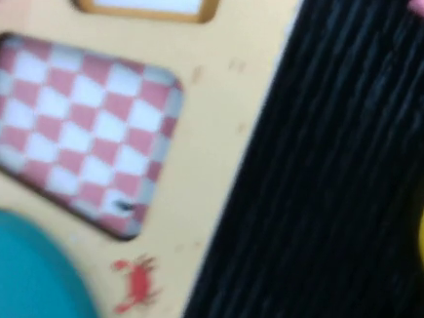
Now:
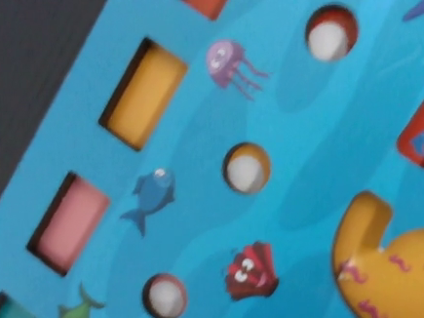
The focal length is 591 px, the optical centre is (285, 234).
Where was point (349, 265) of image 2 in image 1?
out of view
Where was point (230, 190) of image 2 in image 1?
out of view
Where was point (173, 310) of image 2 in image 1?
out of view
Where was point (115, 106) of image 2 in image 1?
out of view
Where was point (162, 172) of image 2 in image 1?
out of view
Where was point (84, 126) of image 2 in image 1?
out of view
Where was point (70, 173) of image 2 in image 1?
out of view
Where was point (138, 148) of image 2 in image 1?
out of view
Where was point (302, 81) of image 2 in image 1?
out of view
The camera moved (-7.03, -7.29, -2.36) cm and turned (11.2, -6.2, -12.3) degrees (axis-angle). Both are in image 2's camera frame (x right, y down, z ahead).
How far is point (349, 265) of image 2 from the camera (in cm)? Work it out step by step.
In image 1: out of view, so can't triangulate
Depth by eye ≈ 13.8 cm
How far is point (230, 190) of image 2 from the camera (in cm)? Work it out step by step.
In image 1: out of view, so can't triangulate
Depth by eye ≈ 14.1 cm
